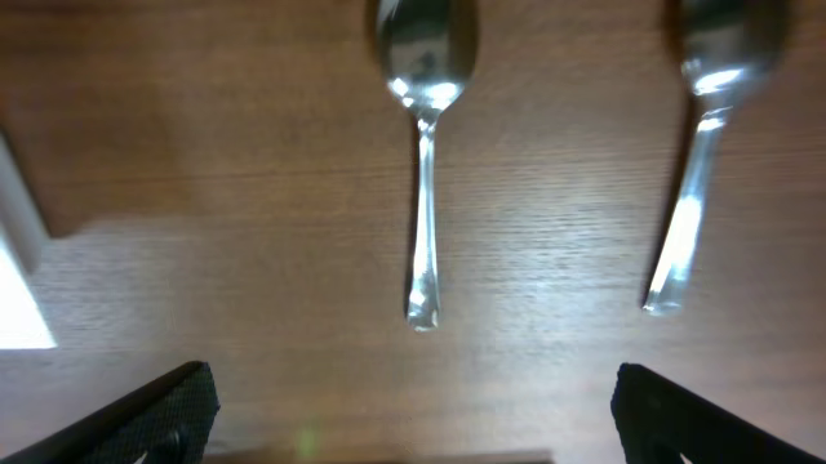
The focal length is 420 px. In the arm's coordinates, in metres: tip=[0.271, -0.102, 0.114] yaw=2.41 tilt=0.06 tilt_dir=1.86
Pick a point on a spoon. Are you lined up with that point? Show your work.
Spoon: pixel (732, 27)
Going straight down, the gripper lands at: (398, 189)
Gap right in the image ≈ 0.138 m
Gap up in the image ≈ 0.073 m
Image right, in the arm's axes = (cos(yaw), sin(yaw)) = (cos(2.41), sin(2.41)) = (-0.744, 0.668)
Image up, in the arm's axes = (-sin(yaw), cos(yaw)) = (-0.668, -0.744)
Move = gap right · image right + gap up · image up = 0.138 · (-0.744, 0.668) + 0.073 · (-0.668, -0.744) = (-0.151, 0.038) m
Goal = tip + move = (0.271, -0.102) + (-0.151, 0.038) = (0.120, -0.064) m
Length of the move = √((-0.151)² + 0.038²) = 0.156 m
Lined up (within 0.02 m)? 0.156 ≥ 0.02, so no
